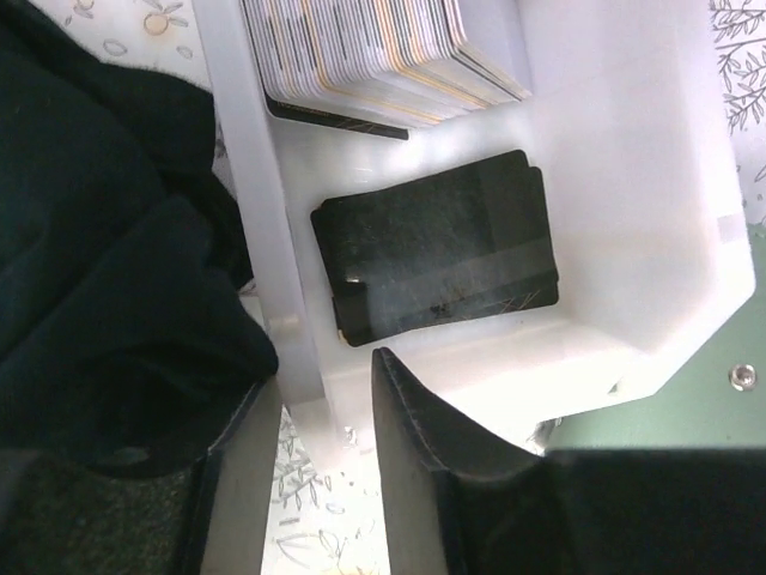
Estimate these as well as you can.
Straight-line distance, gripper fingertips to the black cloth at column 40, row 324?
7.7 centimeters

How far must the end effector move forward until its tips are level with the black card at column 433, row 244?
5.9 centimeters

Identify whether the black card at column 433, row 244 is left or right of the gripper in the image.
right

